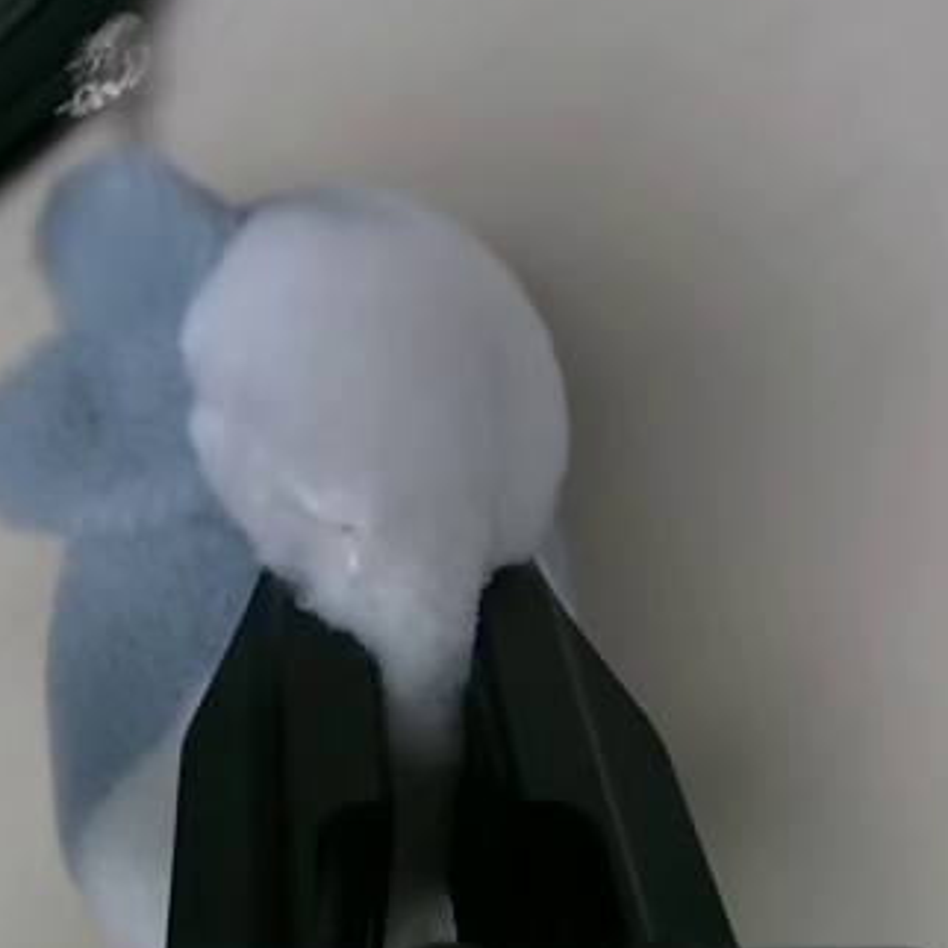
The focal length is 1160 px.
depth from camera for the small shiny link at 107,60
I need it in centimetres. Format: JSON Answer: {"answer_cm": 18.2}
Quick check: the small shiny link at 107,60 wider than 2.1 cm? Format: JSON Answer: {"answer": false}
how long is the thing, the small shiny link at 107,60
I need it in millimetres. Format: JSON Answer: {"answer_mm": 19}
